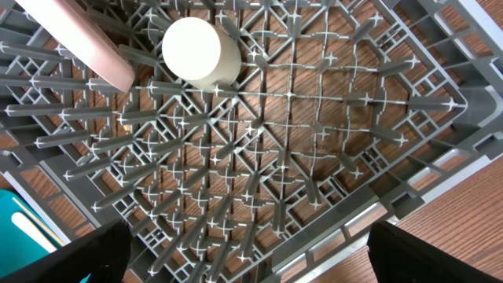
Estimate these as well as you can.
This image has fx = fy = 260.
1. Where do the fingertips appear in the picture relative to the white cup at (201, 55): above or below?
In the picture, the fingertips are below the white cup at (201, 55).
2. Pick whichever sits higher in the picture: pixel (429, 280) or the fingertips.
In the picture, the fingertips appear higher than pixel (429, 280).
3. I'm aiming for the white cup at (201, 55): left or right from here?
Left, that's it.
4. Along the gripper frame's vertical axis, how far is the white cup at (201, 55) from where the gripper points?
You'd move 4.5 cm up.
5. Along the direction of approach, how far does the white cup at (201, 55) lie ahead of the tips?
About 17.8 cm, forward only.
